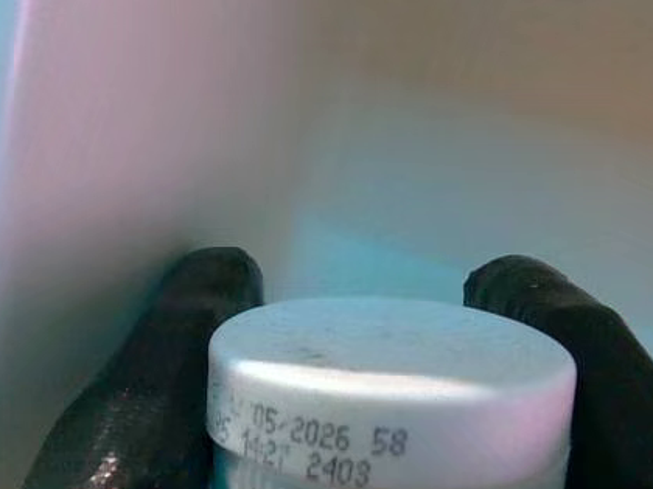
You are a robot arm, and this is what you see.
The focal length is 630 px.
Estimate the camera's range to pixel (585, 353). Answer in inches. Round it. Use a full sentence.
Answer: Along the camera's viewing axis, pixel (585, 353) is 3 inches out.
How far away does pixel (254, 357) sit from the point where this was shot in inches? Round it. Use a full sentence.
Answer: Looking through the camera, pixel (254, 357) is about 2 inches away.
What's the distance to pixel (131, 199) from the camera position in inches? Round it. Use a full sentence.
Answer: From the viewpoint of this photo, pixel (131, 199) is 3 inches away.
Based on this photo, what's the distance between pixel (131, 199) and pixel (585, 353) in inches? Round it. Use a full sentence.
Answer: Measured in 3D, the distance from pixel (131, 199) to pixel (585, 353) is 2 inches.
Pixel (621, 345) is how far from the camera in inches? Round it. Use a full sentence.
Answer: In camera coordinates, pixel (621, 345) has a depth of 3 inches.
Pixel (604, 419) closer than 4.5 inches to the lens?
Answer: yes
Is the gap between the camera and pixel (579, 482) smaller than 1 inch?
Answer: no
